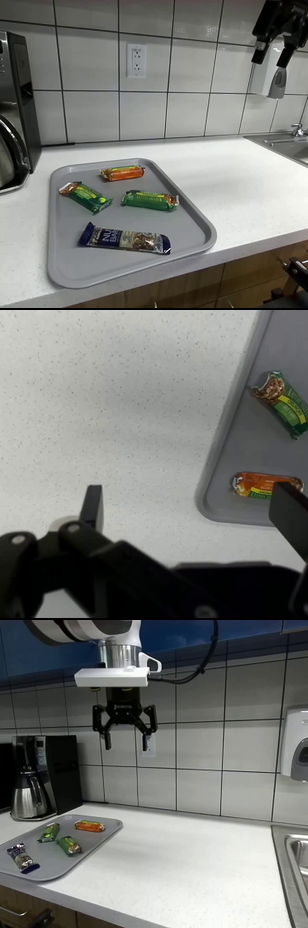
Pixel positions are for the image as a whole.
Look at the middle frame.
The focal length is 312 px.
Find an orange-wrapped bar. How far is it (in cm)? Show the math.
Position in the image: (253, 485)
Opposite edges: (266, 499), (268, 474)
Apparent size = sqrt((268 - 266)^2 + (499 - 474)^2) = 25 px
Real size ≈ 4.5 cm
Depth = focal length * real size / apparent size = 312 * 4.5 / 25 = 56.2 cm
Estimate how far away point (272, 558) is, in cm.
67.3
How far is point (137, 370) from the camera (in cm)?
44.9
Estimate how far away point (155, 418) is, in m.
0.49
